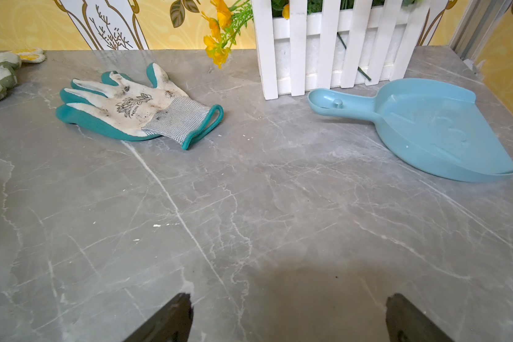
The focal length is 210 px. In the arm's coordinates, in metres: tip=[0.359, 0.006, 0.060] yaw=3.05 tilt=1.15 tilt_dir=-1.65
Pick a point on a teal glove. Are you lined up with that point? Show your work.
Teal glove: pixel (123, 109)
Spot straight below the gripper: (287, 324)
Offset right in the image ≈ -0.206 m
Offset up in the image ≈ 0.210 m
Image right, in the arm's axes = (cos(yaw), sin(yaw)) = (cos(3.05), sin(3.05)) = (-0.996, 0.091)
Image up, in the arm's axes = (-sin(yaw), cos(yaw)) = (-0.091, -0.996)
Move = offset right · image right + offset up · image up = -0.206 · (-0.996, 0.091) + 0.210 · (-0.091, -0.996) = (0.186, -0.228) m
Goal = tip + move = (0.359, 0.006) + (0.186, -0.228) = (0.545, -0.222) m
Length of the move = √(0.186² + (-0.228)²) = 0.294 m
Lined up (within 0.02 m)? 0.294 ≥ 0.02, so no
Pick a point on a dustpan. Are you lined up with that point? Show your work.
Dustpan: pixel (431, 125)
Spot straight below the gripper: (287, 324)
Offset right in the image ≈ 0.163 m
Offset up in the image ≈ 0.180 m
Image right, in the arm's axes = (cos(yaw), sin(yaw)) = (cos(3.05), sin(3.05)) = (-0.996, 0.091)
Image up, in the arm's axes = (-sin(yaw), cos(yaw)) = (-0.091, -0.996)
Move = offset right · image right + offset up · image up = 0.163 · (-0.996, 0.091) + 0.180 · (-0.091, -0.996) = (-0.179, -0.164) m
Goal = tip + move = (0.359, 0.006) + (-0.179, -0.164) = (0.180, -0.158) m
Length of the move = √((-0.179)² + (-0.164)²) = 0.243 m
Lined up (within 0.02 m)? 0.243 ≥ 0.02, so no
